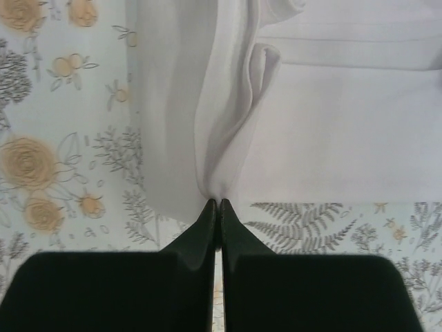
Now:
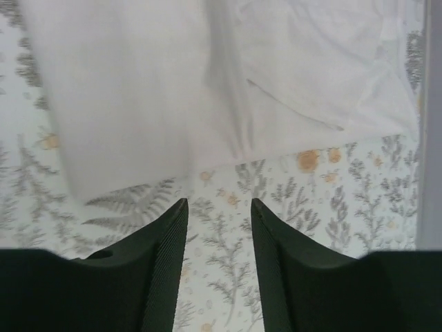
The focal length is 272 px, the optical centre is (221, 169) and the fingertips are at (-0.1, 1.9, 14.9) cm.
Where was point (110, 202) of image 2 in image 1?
[276, 208]
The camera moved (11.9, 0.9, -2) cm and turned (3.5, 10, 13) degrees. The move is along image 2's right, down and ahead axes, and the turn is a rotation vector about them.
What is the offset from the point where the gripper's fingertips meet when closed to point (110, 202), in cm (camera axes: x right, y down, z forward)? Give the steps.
Match in image 1: (276, 208)
Lens distortion: small
Corrected for the turn = (276, 208) rotated by (-3.5, -10, -13) degrees = (238, 216)
Parallax in x = 238 - 110 = 128 px
Pixels from centre = 238 - 221 = 17 px
Depth = (focal length · move right - pixels from centre · move ahead) / parallax = (272 · 11.9 - 17 · (-2)) / 128 = (3236.8 - (-34)) / 128 = 3270.8 / 128 = 25.6 cm
Right of the camera = (x - centre x) · depth / focal length = (110 - 221) · 25.6 / 272 = -10.4 cm
Down from the camera = (y - centre y) · depth / focal length = (202 - 169) · 25.6 / 272 = 3.1 cm
Offset = (right, down, depth) - fingertips = (-10.4, 3.1, 25.6) - (-0.1, 1.9, 14.9) = (-10.3, 1.2, 10.7) cm
Is that point where the fingertips would close? no
